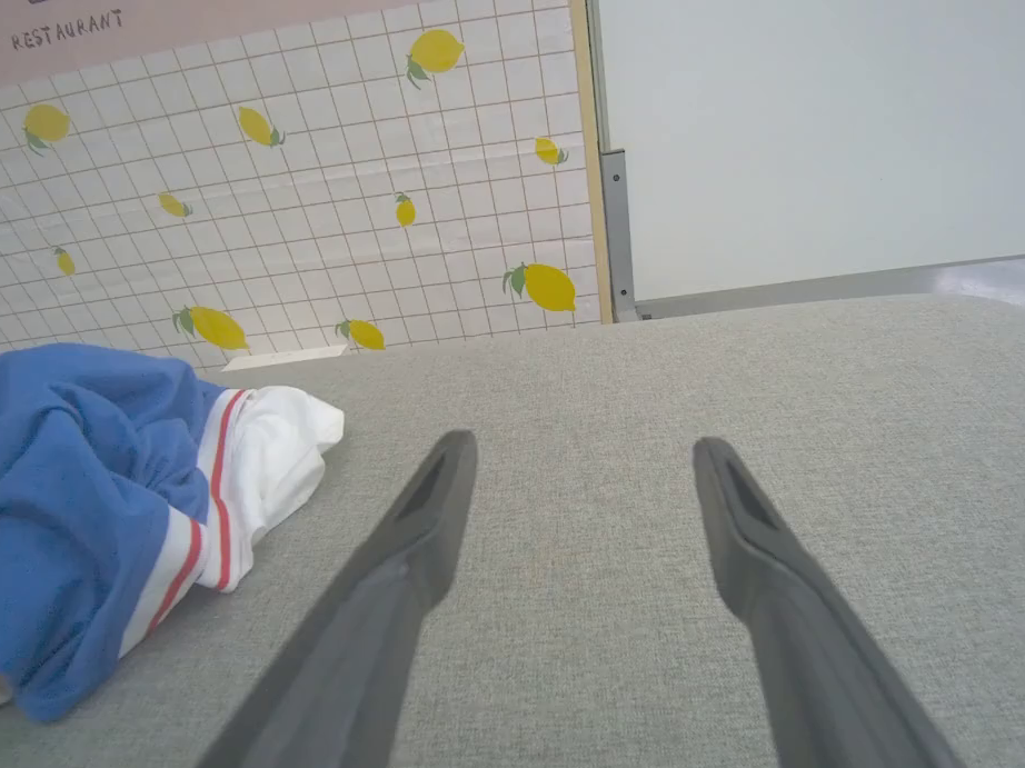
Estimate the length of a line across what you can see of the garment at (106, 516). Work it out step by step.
Physical size ~ 15.3 cm
Endpoints: (58, 717), (145, 356)
Size in pixels = sqrt((145 - 58)**2 + (717 - 356)**2) = 371 px
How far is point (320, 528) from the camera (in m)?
0.255
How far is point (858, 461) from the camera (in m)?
0.256
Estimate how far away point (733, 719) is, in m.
0.166
